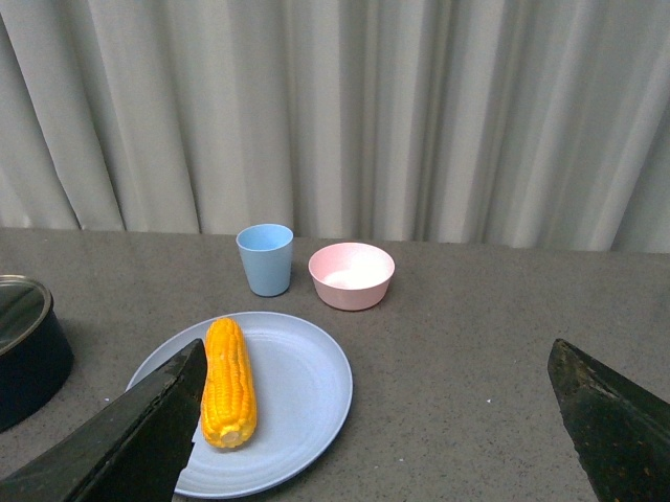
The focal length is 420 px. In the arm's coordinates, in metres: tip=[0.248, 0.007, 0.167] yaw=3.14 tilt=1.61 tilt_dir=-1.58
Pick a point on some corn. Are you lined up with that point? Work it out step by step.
Corn: pixel (228, 382)
Going straight down, the gripper lands: below the picture
Error right in the picture ≈ -0.113 m
Error up in the picture ≈ 0.215 m
Picture right, in the arm's axes = (cos(yaw), sin(yaw)) = (cos(3.14), sin(3.14)) = (-1.000, 0.002)
Picture up, in the arm's axes = (-sin(yaw), cos(yaw)) = (-0.002, -1.000)
Move = error right · picture right + error up · picture up = -0.113 · (-1.000, 0.002) + 0.215 · (-0.002, -1.000) = (0.113, -0.215) m
New position = tip + move = (0.248, 0.007) + (0.113, -0.215) = (0.361, -0.208) m
Distance to move = √(0.113² + (-0.215)²) = 0.243 m
Lined up (within 0.02 m)? 0.243 ≥ 0.02, so no
